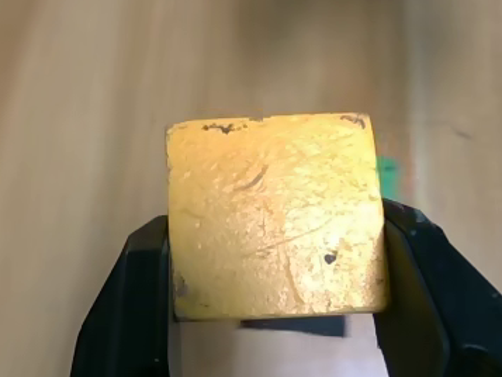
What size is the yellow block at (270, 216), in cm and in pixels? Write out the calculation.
Real span: about 4.0 cm
Opposite edges: (168, 222), (382, 211)
Span in the image = sqrt((382 - 168)^2 + (222 - 211)^2) = 214 px
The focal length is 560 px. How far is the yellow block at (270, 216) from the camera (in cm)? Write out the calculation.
Depth = focal length * real span / span in the image = 560 * 4.0 / 214 = 10.5 cm
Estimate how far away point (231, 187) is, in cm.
10.6
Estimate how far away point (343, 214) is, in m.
0.104
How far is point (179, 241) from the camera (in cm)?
10.7
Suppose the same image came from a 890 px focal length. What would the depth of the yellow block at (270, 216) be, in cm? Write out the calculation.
Depth = focal length * real span / span in the image = 890 * 4.0 / 214 = 16.6 cm
